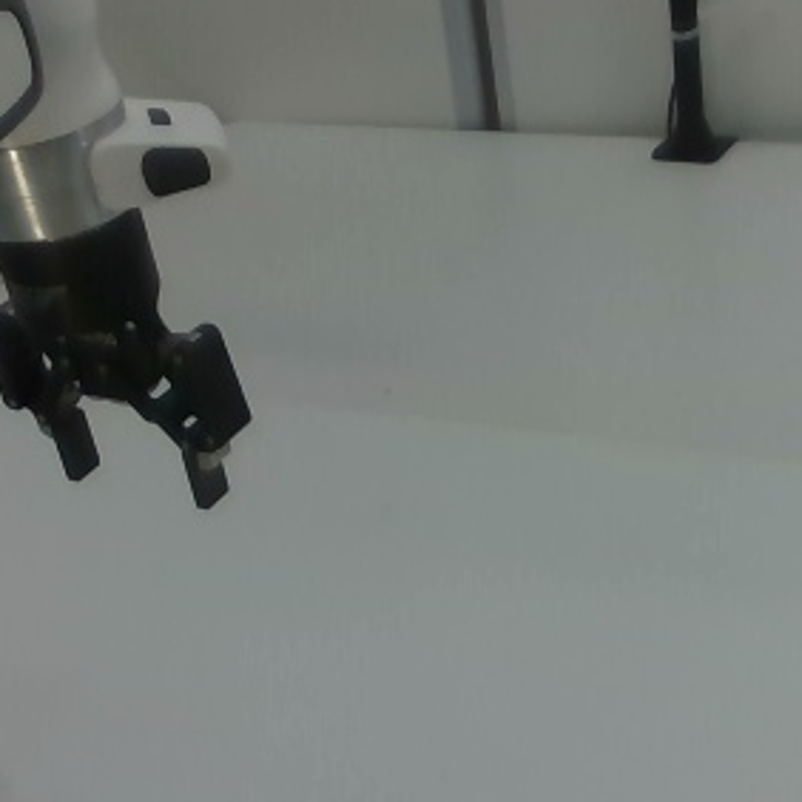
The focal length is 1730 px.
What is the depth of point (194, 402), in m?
0.872
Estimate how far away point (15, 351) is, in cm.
92.9
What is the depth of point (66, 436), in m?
0.953
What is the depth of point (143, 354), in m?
0.873
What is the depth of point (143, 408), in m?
0.887
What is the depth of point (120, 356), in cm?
88.2
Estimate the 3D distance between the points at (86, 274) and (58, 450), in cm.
14.7
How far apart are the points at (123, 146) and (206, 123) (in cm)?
4.8
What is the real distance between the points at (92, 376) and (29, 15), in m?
0.204
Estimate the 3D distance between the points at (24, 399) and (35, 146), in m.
0.190
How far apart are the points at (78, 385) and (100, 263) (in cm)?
9.4
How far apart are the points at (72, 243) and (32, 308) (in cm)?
3.9
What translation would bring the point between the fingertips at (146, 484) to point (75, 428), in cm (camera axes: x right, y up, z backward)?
-4.1, 3.2, -0.7
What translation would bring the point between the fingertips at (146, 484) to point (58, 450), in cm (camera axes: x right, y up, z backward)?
-5.0, 1.9, -0.4
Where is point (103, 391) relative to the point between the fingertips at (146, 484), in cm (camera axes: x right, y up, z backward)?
-1.4, 4.9, 4.6
